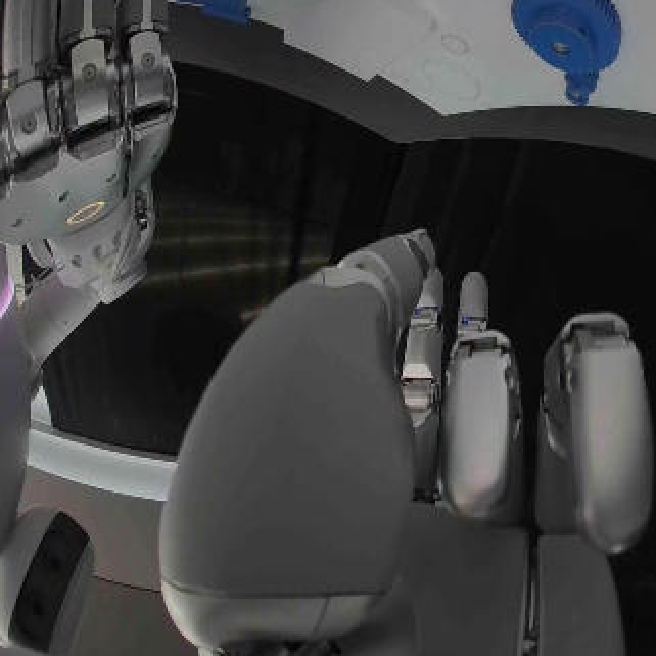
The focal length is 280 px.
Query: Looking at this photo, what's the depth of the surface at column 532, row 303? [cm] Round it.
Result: 40 cm
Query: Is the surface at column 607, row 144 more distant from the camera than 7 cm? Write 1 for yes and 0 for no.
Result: 1
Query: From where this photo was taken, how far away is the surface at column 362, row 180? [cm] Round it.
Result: 102 cm
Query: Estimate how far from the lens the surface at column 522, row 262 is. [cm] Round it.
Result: 42 cm
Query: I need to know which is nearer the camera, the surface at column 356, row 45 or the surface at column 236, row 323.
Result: the surface at column 356, row 45
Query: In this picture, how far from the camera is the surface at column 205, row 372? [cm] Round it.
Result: 125 cm
